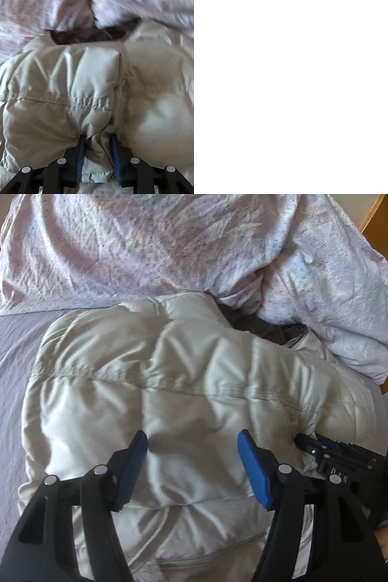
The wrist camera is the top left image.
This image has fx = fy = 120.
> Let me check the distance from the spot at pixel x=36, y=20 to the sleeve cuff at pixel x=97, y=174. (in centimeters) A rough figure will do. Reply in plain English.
The 3D distance between the spot at pixel x=36, y=20 and the sleeve cuff at pixel x=97, y=174 comes to 32 centimeters.
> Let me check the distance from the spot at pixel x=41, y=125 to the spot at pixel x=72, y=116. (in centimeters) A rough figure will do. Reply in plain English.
The 3D distance between the spot at pixel x=41, y=125 and the spot at pixel x=72, y=116 comes to 3 centimeters.
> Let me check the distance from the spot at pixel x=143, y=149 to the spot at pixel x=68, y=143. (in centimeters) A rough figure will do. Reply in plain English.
The 3D distance between the spot at pixel x=143, y=149 and the spot at pixel x=68, y=143 comes to 7 centimeters.
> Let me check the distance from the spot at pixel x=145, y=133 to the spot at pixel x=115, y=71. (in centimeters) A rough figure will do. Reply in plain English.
The 3D distance between the spot at pixel x=145, y=133 and the spot at pixel x=115, y=71 comes to 6 centimeters.
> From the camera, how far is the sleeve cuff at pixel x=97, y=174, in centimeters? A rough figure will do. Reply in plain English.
The sleeve cuff at pixel x=97, y=174 appears at a camera distance of 9 centimeters.
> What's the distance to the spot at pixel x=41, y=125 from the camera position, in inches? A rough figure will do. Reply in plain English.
The camera sees the spot at pixel x=41, y=125 at a depth of 4 inches.
